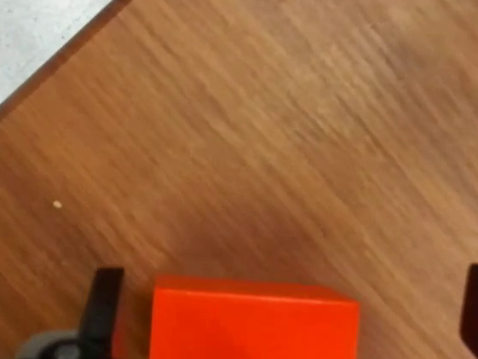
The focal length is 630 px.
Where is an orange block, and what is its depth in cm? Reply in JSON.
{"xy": [247, 337], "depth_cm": 17.7}
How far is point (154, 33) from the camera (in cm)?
20.8
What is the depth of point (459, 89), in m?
0.213
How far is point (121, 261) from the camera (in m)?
0.209
